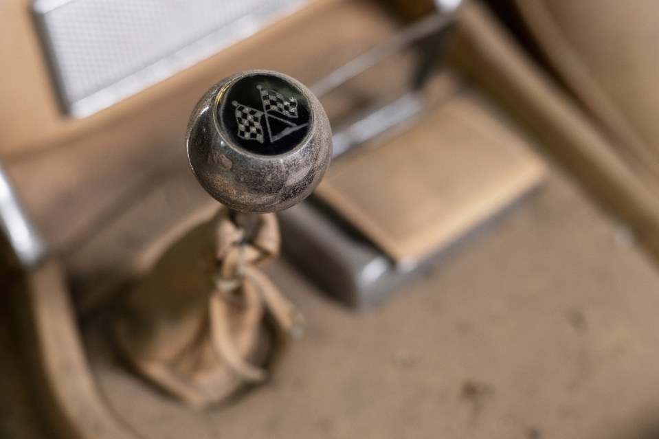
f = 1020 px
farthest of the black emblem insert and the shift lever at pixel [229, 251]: shift lever
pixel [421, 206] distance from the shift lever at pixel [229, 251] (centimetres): 16.7
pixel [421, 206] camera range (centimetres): 56.7
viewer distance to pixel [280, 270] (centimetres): 57.7
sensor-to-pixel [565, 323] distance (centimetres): 56.8
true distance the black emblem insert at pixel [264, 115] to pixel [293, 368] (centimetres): 23.3
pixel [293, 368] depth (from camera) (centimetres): 54.0
